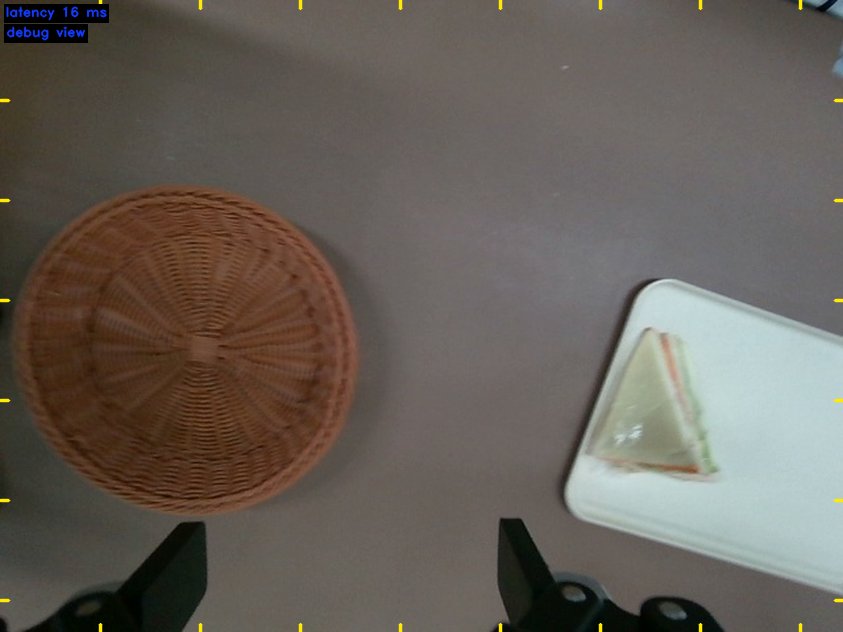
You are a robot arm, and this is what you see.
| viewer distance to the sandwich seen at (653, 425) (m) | 0.516 |
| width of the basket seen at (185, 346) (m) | 0.287 |
